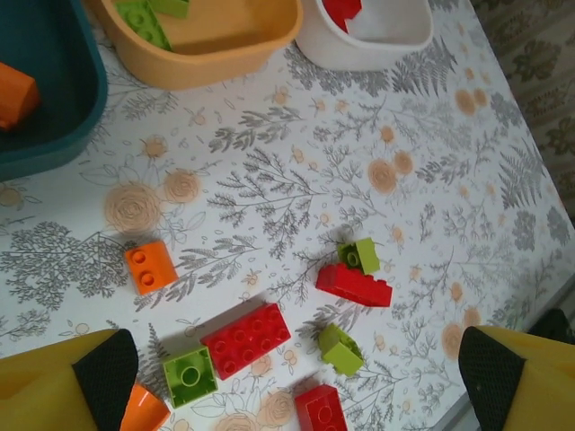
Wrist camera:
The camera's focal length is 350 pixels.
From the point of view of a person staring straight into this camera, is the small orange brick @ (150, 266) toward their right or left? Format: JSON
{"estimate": "right"}
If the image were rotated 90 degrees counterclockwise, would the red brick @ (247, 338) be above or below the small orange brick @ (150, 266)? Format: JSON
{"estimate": "above"}
